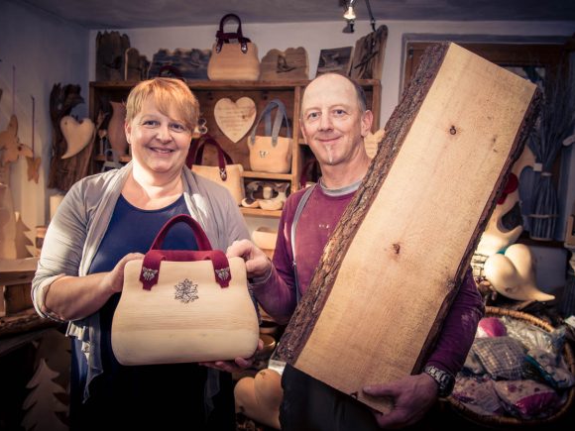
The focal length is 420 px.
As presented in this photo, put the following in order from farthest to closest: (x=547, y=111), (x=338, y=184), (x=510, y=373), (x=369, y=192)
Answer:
(x=547, y=111), (x=510, y=373), (x=338, y=184), (x=369, y=192)

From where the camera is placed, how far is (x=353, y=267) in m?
1.18

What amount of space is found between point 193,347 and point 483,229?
34.6 inches

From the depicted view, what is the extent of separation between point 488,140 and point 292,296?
81cm

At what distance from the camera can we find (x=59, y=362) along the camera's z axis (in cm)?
269

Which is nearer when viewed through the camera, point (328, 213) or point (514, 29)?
point (328, 213)

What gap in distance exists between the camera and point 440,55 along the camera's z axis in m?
1.25

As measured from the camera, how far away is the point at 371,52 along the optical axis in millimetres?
3304

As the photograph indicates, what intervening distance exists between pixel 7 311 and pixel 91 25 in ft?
9.26

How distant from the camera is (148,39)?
4.05m

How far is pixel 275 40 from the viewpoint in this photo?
3.81 metres

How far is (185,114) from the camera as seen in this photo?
4.36ft

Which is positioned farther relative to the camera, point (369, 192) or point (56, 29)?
point (56, 29)

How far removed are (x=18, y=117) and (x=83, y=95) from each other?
3.11 ft

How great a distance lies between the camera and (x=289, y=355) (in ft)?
3.83

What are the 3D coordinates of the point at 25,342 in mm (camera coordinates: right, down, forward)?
(-1568, 759, 2458)

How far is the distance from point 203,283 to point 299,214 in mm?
492

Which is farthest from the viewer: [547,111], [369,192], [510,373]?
[547,111]

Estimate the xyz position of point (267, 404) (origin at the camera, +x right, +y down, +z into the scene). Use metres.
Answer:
(-0.12, 1.13, 2.50)

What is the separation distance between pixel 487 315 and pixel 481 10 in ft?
7.65

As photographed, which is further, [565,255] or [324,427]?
[565,255]

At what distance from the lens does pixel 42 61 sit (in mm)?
3500

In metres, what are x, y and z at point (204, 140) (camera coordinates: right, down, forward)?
(-0.66, -0.60, 3.33)
